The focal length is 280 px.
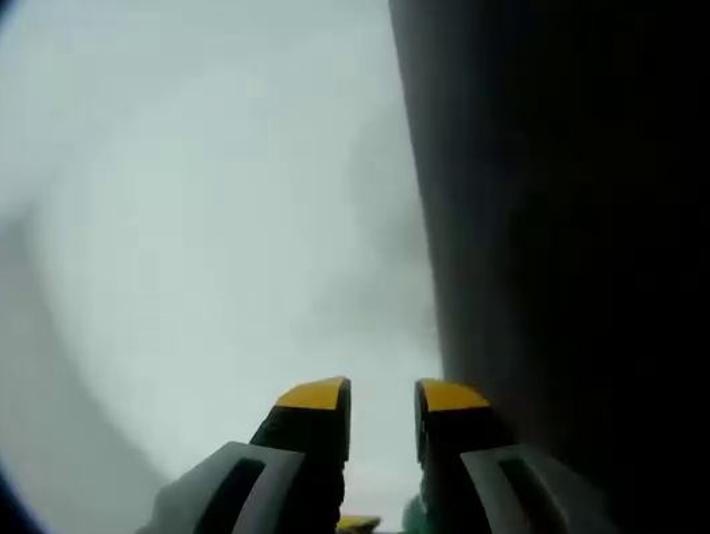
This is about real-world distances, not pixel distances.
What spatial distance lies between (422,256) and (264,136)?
0.323 metres

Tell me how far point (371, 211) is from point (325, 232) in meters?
0.081

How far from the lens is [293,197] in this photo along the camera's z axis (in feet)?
1.439

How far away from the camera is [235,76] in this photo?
37.6 cm

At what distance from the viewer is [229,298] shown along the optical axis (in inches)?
20.13

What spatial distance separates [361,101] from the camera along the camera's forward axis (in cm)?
38.0

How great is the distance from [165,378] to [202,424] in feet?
0.592

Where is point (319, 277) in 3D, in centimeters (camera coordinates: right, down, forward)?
(-5.9, 1.7, 47.7)

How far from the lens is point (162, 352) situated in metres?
0.593

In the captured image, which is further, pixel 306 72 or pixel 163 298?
pixel 163 298

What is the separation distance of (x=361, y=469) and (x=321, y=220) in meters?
0.692

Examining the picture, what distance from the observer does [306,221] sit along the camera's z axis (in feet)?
1.473

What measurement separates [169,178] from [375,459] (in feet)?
2.675

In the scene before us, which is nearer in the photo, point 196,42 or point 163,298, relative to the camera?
point 196,42

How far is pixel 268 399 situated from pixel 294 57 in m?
0.691

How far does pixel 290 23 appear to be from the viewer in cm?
33.6

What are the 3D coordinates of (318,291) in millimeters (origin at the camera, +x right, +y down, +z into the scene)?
(-63, 43, 486)

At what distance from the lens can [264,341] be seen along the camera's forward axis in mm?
534

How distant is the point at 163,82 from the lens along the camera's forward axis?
379mm

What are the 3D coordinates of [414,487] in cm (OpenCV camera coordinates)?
(16.9, 70.8, 69.0)

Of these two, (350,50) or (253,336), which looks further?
(253,336)
